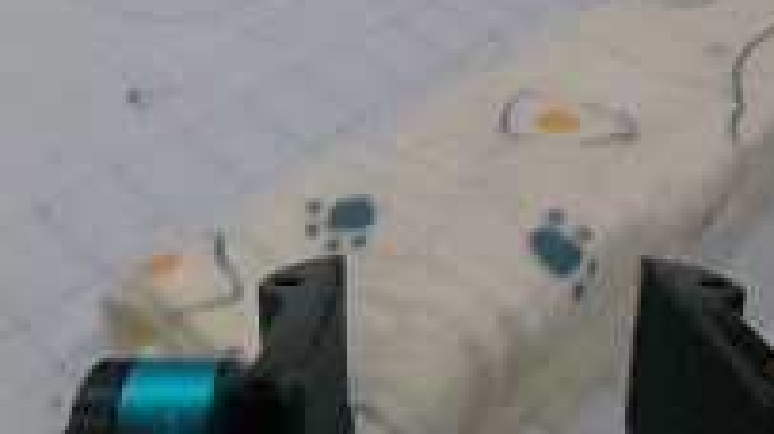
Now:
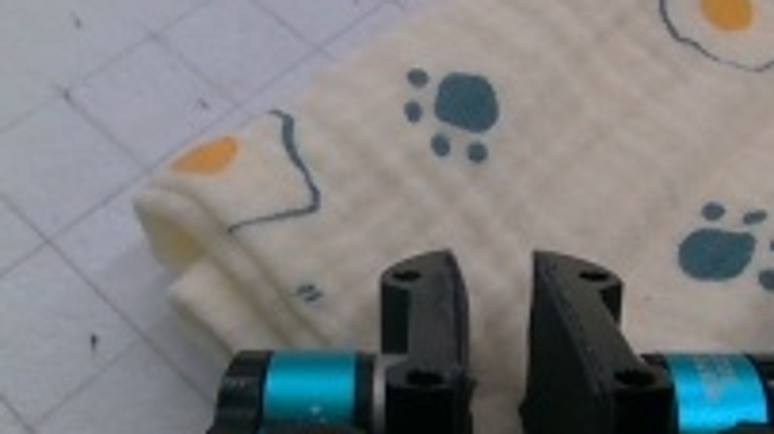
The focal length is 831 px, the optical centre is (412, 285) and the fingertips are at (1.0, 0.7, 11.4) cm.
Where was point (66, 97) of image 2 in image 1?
[44, 213]
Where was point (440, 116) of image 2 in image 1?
[331, 230]
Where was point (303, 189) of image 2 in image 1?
[229, 285]
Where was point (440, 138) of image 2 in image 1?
[331, 245]
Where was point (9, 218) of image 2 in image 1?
out of view
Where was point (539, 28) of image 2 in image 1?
[412, 172]
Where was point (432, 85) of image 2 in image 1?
[326, 210]
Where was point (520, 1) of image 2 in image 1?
[401, 155]
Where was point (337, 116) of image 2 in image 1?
[257, 235]
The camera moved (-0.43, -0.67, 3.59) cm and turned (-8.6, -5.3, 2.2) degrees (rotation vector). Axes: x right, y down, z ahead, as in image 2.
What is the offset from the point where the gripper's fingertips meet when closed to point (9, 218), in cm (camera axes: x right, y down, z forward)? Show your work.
Same point in image 1: out of view, so can't triangulate
Depth by eye ≈ 13.1 cm
Right of the camera = (x - centre x) × depth / focal length = (9 - 412) × 13.1 / 831 = -6.4 cm
Down from the camera = (y - centre y) × depth / focal length = (218 - 285) × 13.1 / 831 = -1.1 cm
Offset = (right, down, depth) - fingertips = (-6.4, -1.1, 13.1) - (1.0, 0.7, 11.4) = (-7.4, -1.8, 1.7) cm
Between the fingers? no
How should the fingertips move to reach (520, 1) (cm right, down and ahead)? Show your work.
Same point in image 1: (401, 155)
Lens distortion: small
With the camera's turn undone = (401, 155) rotated by (8.6, 5.3, -2.2) degrees = (471, 22)
Parallax in x = 471 - 520 = -49 px
Pixels from centre = 471 - 412 = 59 px
Depth = (focal length × move right - pixels from centre × move ahead) / parallax = (831 × (-0.43) - 59 × 3.59) / (-49) = (-357.33 - 211.81) / (-49) = -569.14 / (-49) = 11.6 cm
Right of the camera = (x - centre x) × depth / focal length = (520 - 412) × 11.6 / 831 = 1.5 cm
Down from the camera = (y - centre y) × depth / focal length = (1 - 285) × 11.6 / 831 = -4.0 cm
Offset = (right, down, depth) - fingertips = (1.5, -4.0, 11.6) - (1.0, 0.7, 11.4) = (0.5, -4.7, 0.2) cm
Between the fingers? no
